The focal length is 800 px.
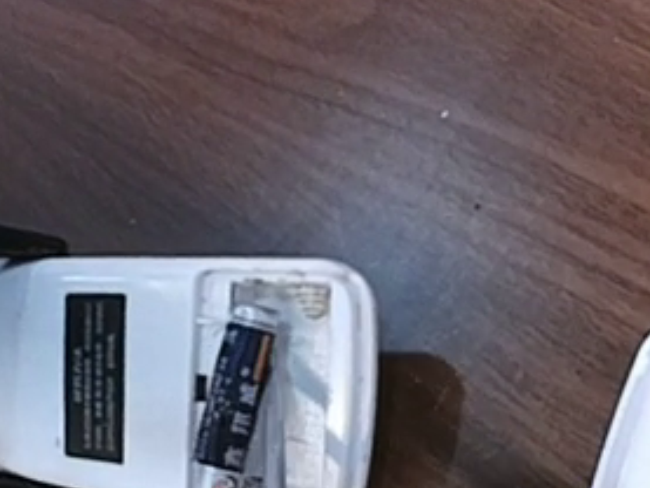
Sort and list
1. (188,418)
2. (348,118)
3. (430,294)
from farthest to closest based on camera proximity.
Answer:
(348,118) > (430,294) > (188,418)

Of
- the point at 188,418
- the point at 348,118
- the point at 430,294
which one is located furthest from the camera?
the point at 348,118

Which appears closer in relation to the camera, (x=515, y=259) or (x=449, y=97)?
(x=515, y=259)

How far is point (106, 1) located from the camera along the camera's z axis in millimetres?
281

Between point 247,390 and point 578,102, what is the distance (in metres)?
0.102

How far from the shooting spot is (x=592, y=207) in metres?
0.170

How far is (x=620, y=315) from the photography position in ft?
0.520

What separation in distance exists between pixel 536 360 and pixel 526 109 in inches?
2.42

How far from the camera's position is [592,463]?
0.491 ft

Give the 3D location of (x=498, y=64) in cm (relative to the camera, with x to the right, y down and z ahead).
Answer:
(4.4, -4.6, 19.5)

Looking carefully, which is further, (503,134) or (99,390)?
(503,134)

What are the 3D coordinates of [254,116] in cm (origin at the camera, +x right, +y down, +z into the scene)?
(-2.0, -3.6, 22.4)

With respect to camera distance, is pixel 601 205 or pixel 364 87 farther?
pixel 364 87

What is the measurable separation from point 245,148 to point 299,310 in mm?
80

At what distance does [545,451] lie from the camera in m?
0.155

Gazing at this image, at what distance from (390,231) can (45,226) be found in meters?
0.120

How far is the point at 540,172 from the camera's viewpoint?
17.9 cm

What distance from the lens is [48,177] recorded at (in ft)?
0.839

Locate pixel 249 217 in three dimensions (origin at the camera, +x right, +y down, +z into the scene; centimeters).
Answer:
(-2.0, -0.7, 21.1)

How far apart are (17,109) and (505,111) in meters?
0.183

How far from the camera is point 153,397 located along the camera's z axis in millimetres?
160

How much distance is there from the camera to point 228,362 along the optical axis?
0.495 feet
